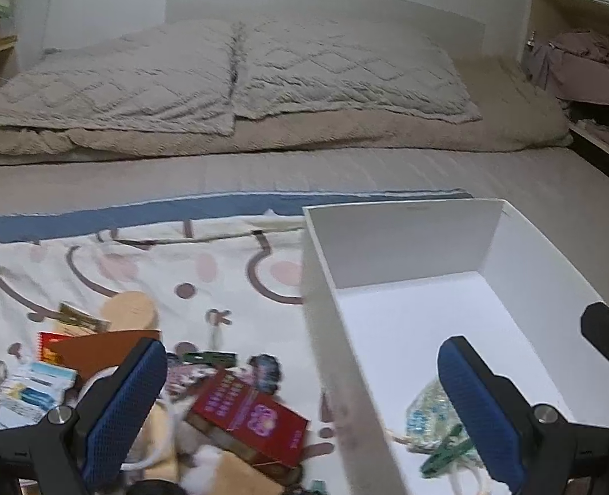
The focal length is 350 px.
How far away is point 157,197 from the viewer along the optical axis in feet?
1.88

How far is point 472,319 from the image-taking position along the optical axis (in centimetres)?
38.2

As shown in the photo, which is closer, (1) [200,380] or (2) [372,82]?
(1) [200,380]

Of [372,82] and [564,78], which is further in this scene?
[564,78]

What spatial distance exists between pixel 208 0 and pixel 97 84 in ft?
1.51

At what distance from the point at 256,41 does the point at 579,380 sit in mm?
946

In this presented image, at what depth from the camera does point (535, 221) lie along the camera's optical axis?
606mm

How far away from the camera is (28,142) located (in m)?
0.60

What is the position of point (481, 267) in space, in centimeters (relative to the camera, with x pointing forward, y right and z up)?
(44.4, 24.5, -2.8)

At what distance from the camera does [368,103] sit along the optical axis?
31.63 inches

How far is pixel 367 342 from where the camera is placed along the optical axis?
354mm

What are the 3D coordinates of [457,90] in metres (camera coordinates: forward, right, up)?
(0.869, 0.440, 0.450)

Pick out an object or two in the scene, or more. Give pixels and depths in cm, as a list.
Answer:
- red printed box (245, 418): 23.3 cm
- cartoon-print cloth (73, 269): 38.9 cm

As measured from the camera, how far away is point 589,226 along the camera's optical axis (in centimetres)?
60.6

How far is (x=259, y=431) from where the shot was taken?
228 mm

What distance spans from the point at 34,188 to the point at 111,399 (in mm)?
718

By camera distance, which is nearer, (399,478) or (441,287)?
(399,478)

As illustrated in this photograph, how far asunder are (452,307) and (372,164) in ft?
1.41
